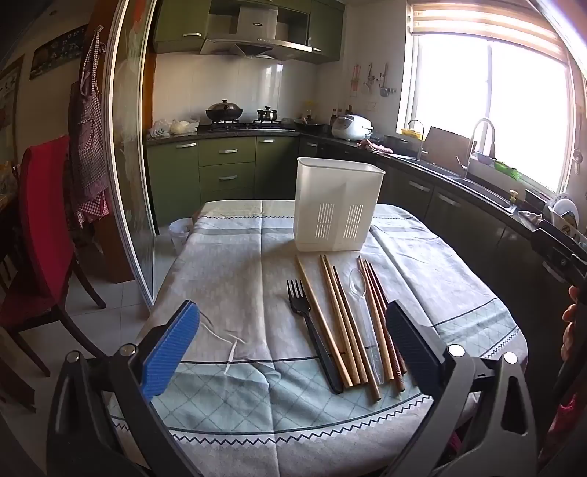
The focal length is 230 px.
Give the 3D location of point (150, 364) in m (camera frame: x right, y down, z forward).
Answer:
(-0.051, 0.044, 0.061)

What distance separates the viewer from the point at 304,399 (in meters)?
0.182

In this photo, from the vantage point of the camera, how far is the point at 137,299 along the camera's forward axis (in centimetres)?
107.9

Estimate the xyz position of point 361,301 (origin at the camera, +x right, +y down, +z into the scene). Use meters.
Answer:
(0.101, 0.088, 0.308)

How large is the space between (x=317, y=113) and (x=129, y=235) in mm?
2191

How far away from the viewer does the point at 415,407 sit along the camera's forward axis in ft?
0.544

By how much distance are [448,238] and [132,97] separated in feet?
5.958

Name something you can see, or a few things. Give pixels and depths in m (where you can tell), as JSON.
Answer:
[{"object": "window", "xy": [492, 110]}, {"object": "tablecloth", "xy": [234, 279], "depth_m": 0.329}]

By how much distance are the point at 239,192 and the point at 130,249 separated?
120.3cm

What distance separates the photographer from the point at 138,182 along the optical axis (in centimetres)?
115.1

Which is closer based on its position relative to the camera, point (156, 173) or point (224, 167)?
point (156, 173)

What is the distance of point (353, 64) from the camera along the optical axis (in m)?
1.650

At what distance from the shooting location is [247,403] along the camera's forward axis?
0.571 ft

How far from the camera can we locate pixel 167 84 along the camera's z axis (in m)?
1.464

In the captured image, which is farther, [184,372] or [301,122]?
[301,122]

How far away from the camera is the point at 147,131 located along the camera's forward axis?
1392 millimetres

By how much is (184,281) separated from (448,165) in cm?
157.9

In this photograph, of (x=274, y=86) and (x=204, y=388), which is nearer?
(x=204, y=388)
